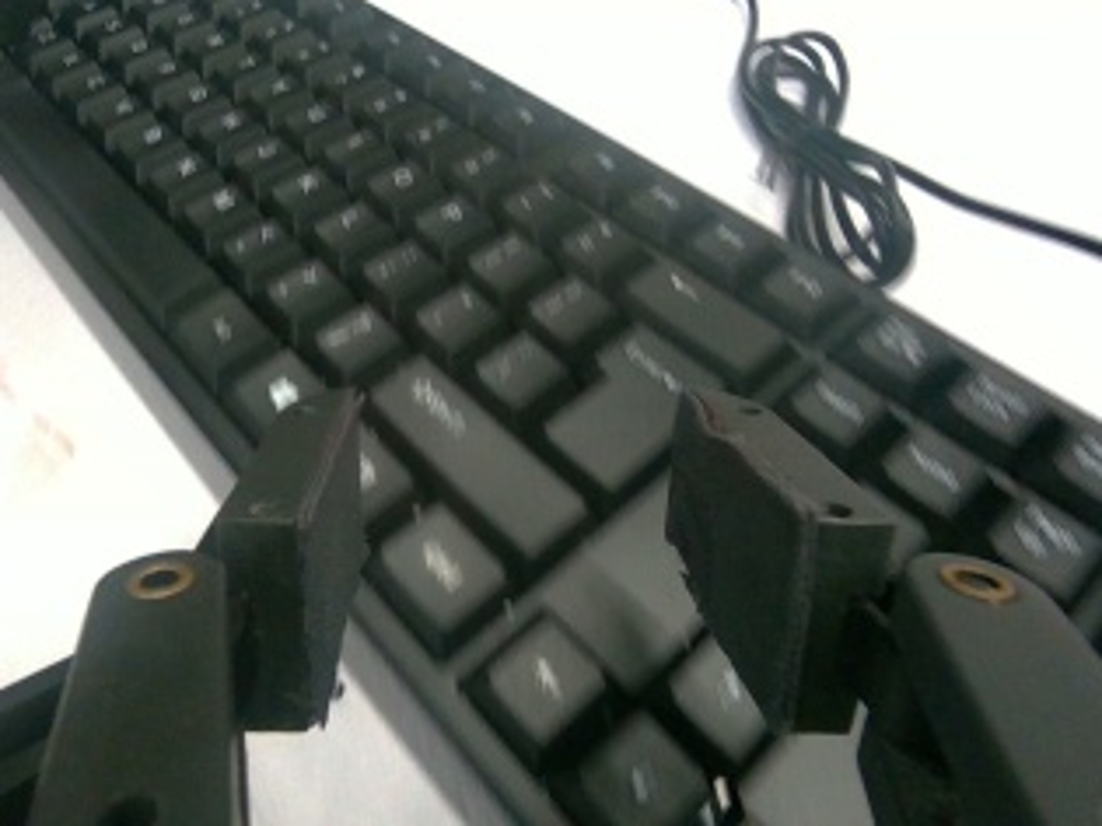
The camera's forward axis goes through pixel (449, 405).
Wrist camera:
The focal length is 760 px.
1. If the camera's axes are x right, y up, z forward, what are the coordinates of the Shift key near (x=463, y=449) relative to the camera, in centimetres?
(0.2, -0.8, 13.9)
